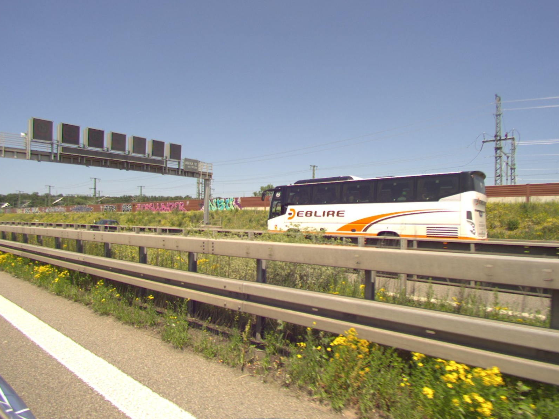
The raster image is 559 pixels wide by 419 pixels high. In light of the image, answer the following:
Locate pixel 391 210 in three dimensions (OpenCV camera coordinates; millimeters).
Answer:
(4685, 22, 14751)

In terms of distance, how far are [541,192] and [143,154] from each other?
29545 mm

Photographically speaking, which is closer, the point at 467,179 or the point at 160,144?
the point at 467,179

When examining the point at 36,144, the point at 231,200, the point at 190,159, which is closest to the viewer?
the point at 36,144

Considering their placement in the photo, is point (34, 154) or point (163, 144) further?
point (163, 144)

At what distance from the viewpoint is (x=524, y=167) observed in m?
12.1

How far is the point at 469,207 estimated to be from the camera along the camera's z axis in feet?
42.4

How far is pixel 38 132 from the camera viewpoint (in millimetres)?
25406

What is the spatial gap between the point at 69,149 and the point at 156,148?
7593mm

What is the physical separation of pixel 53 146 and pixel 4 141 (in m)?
3.00

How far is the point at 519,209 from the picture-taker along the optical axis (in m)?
12.0

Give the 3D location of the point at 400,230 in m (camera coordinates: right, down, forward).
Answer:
(4.96, 0.83, 14.50)

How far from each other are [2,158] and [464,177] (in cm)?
2876

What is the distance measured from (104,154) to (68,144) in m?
2.86

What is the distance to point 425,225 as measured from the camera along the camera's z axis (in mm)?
13915

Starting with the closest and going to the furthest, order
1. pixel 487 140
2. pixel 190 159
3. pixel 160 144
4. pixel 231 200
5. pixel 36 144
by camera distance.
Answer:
pixel 36 144
pixel 160 144
pixel 190 159
pixel 487 140
pixel 231 200

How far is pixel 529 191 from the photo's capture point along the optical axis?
11838 mm

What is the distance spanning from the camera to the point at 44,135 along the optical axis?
1013 inches

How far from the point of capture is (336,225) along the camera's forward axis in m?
16.4

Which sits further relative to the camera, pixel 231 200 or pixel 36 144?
pixel 231 200

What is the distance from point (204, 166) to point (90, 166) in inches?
506

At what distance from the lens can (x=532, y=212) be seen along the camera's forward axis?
11.7m

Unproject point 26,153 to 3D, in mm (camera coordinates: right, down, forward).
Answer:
(-18799, -4004, 25274)
